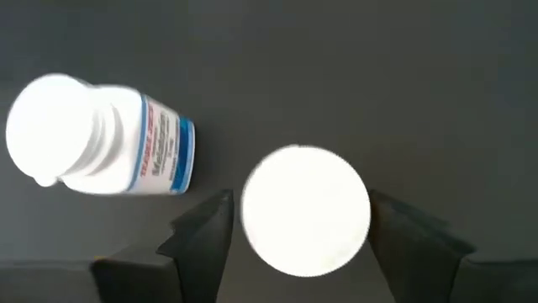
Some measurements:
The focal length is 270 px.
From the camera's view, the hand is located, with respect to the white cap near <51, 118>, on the right.
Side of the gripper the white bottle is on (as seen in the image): left
